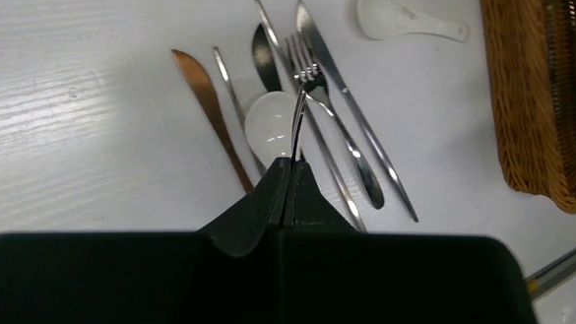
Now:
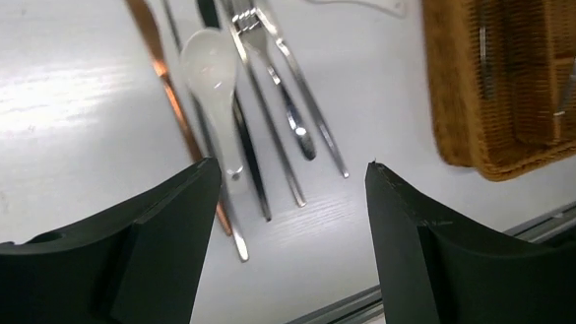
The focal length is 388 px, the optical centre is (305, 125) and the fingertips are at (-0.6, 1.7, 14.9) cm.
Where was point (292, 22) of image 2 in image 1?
[355, 63]
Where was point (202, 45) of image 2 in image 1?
[266, 110]
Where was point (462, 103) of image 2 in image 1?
[536, 134]
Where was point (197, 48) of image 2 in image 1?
[261, 113]
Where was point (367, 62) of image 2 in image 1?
[431, 96]
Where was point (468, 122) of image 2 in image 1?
[544, 154]
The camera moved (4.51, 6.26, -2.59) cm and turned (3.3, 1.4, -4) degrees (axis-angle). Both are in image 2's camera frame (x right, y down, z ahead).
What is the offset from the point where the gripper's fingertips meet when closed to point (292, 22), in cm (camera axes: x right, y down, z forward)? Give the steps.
Same point in image 1: (355, 63)
Lens distortion: small
With the camera's turn undone = (355, 63) rotated by (-3.3, -1.4, 4) degrees = (348, 89)
Parallax in y = 89 - 22 = 67 px
Pixels from centre = 89 - 125 = -36 px
Depth = (focal length × move down - pixels from centre × move ahead) / parallax = (388 × 6.26 - (-36) × (-2.59)) / 67 = (2428.88 - 93.24) / 67 = 2335.64 / 67 = 34.9 cm
Right of the camera = (x - centre x) × depth / focal length = (292 - 305) × 34.9 / 388 = -1.2 cm
Down from the camera = (y - centre y) × depth / focal length = (22 - 125) × 34.9 / 388 = -9.3 cm
From the fingertips = (right, down, depth) - fingertips = (-1.2, -9.3, 34.9) - (-0.6, 1.7, 14.9) = (-0.6, -11.0, 20.0) cm
Between the fingers? no
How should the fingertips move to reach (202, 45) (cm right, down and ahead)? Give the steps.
Same point in image 1: (266, 110)
Lens distortion: small
With the camera's turn undone = (266, 110) rotated by (-3.3, -1.4, 4) degrees = (257, 129)
Parallax in y = 129 - 45 = 84 px
Pixels from centre = 129 - 125 = 4 px
Depth = (focal length × move down - pixels from centre × move ahead) / parallax = (388 × 6.26 - 4 × (-2.59)) / 84 = (2428.88 - (-10.36)) / 84 = 2439.24 / 84 = 29.0 cm
Right of the camera = (x - centre x) × depth / focal length = (202 - 305) × 29.0 / 388 = -7.7 cm
Down from the camera = (y - centre y) × depth / focal length = (45 - 125) × 29.0 / 388 = -6.0 cm
From the fingertips = (right, down, depth) - fingertips = (-7.7, -6.0, 29.0) - (-0.6, 1.7, 14.9) = (-7.1, -7.7, 14.1) cm
Between the fingers? no
